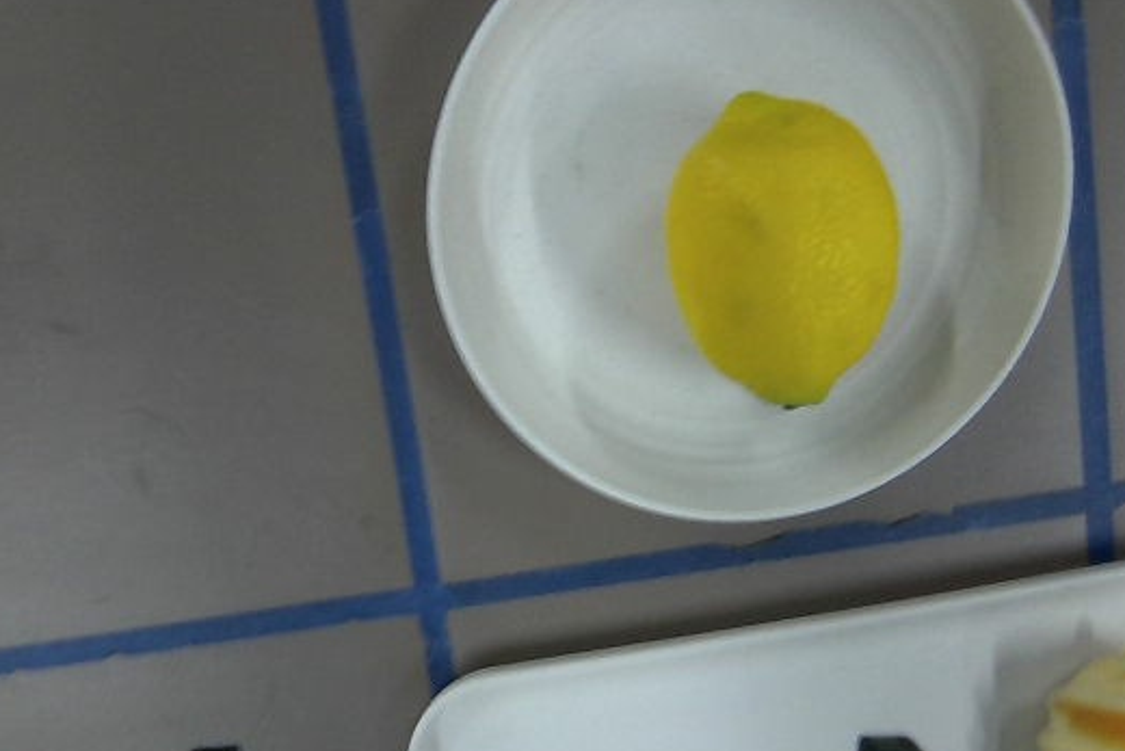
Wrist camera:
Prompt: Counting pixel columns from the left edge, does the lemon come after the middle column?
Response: Yes

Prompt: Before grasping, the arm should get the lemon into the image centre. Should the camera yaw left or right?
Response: Right

